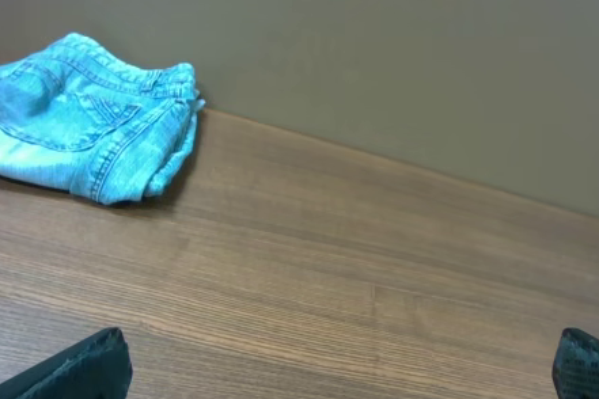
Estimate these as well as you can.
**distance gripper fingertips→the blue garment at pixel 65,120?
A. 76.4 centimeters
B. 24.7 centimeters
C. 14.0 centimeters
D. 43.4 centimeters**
D

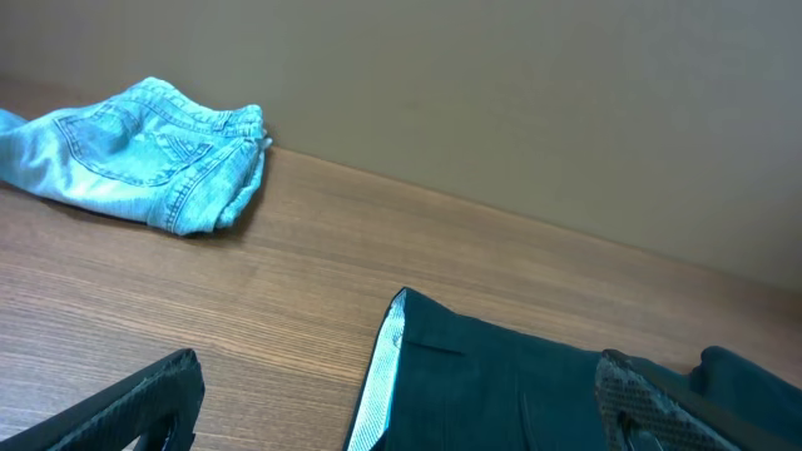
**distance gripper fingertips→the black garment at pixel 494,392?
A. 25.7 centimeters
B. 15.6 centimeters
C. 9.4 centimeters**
A

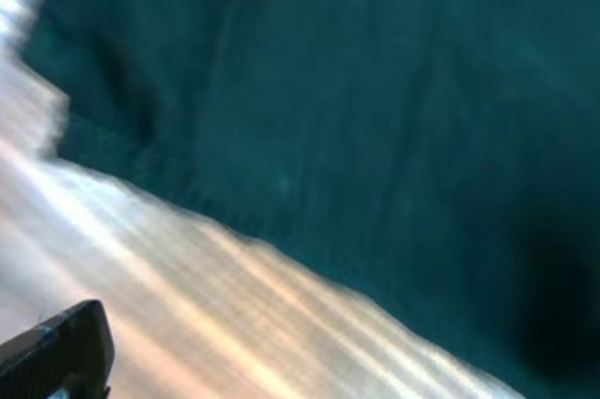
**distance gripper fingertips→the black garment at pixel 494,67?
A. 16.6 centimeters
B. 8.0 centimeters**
B

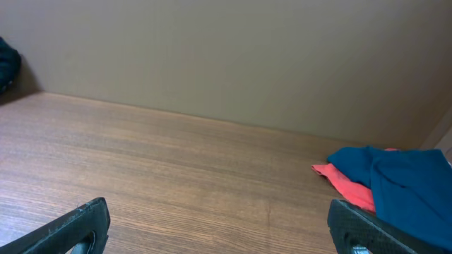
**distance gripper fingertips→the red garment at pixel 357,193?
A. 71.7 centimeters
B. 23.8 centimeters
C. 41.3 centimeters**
C

